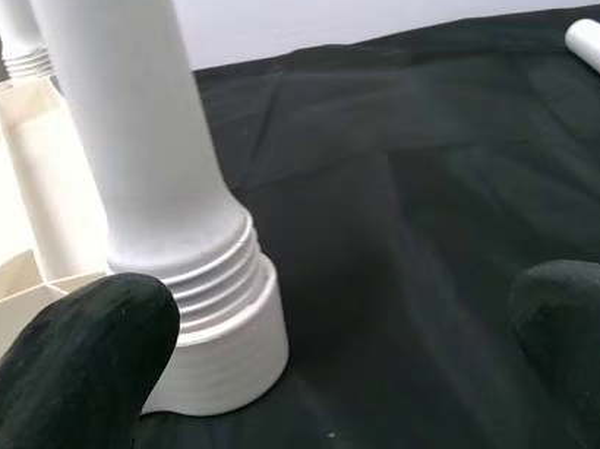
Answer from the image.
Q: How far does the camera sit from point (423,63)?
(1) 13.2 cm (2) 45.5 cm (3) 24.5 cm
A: 2
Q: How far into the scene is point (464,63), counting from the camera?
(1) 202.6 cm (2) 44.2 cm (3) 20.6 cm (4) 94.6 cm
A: 2
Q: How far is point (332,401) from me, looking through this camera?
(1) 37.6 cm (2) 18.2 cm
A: 2
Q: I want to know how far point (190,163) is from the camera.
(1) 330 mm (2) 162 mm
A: 2
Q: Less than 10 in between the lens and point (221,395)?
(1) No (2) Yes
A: 2
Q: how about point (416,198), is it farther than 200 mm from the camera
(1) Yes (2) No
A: 1
